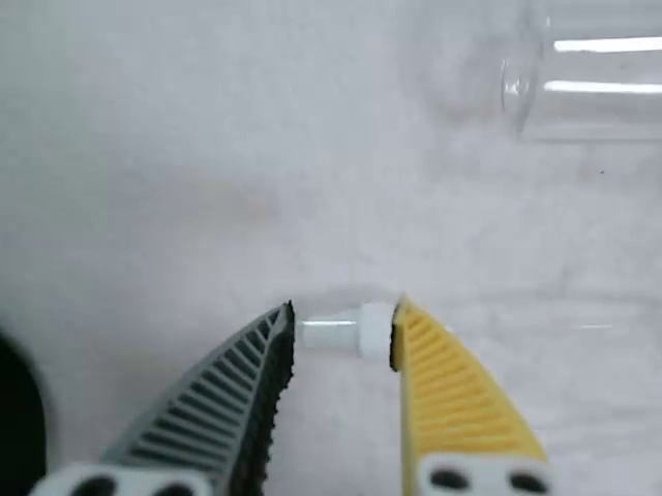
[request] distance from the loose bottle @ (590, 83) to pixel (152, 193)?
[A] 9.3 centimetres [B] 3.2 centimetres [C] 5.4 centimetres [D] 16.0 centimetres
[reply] D
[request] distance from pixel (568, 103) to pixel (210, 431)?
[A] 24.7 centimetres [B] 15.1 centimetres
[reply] B
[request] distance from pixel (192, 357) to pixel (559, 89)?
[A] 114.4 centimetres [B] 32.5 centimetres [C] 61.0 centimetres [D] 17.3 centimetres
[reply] D
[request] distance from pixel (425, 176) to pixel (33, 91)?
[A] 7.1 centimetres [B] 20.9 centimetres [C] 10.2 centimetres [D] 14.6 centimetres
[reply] D
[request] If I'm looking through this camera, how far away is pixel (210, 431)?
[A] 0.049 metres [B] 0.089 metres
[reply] B
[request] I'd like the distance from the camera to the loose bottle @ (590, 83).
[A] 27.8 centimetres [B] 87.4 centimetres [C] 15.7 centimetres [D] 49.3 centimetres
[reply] C
